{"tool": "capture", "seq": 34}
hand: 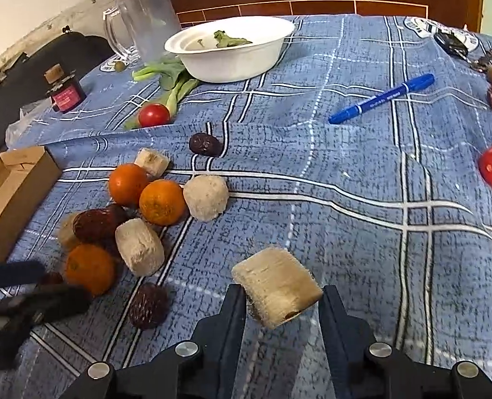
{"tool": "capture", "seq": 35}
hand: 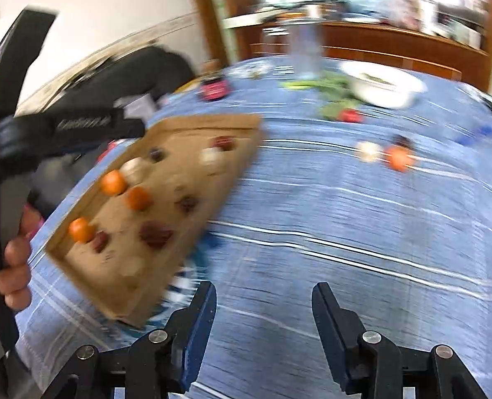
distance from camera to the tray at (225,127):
375 mm
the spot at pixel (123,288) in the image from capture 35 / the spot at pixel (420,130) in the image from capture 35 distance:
453 mm
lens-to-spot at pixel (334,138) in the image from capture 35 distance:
329 mm
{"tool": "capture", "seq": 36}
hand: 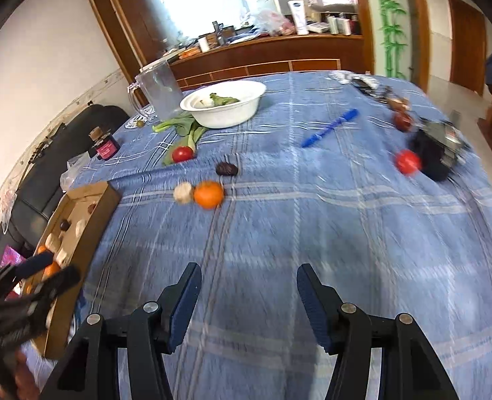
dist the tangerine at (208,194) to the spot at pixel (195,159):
109 mm
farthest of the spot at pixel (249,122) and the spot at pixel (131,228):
the spot at pixel (249,122)
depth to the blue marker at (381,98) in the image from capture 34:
234 mm
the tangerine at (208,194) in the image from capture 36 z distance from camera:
219 mm
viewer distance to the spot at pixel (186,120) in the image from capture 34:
290 mm
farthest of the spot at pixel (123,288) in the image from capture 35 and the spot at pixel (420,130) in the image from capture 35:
the spot at pixel (420,130) in the image from capture 35
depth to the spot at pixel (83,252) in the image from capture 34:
167 mm
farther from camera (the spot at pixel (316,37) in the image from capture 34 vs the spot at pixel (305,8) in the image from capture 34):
the spot at pixel (305,8) in the image from capture 34
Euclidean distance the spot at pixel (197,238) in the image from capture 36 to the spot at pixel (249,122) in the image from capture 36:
222 mm
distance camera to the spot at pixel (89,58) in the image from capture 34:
1156 mm
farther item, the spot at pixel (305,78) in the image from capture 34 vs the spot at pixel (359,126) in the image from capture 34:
the spot at pixel (305,78) in the image from capture 34
